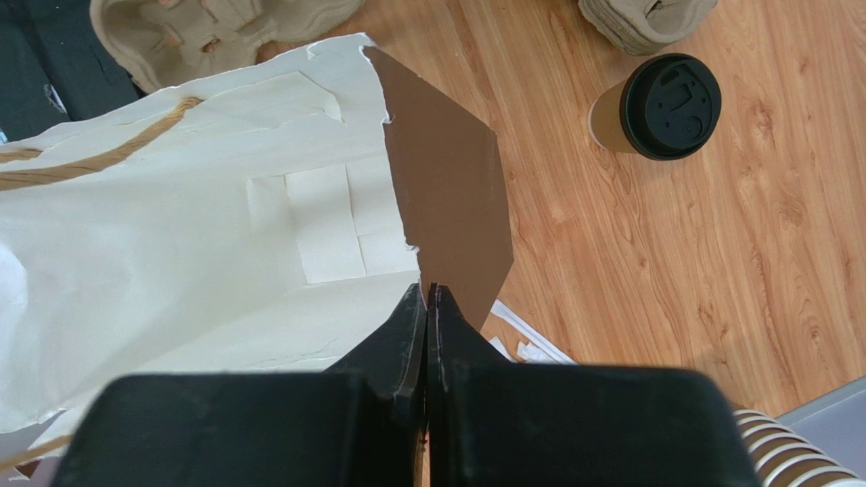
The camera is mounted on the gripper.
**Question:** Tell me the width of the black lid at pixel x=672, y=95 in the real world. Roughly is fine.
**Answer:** 0.08 meters

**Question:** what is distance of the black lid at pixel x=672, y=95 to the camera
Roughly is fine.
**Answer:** 0.36 meters

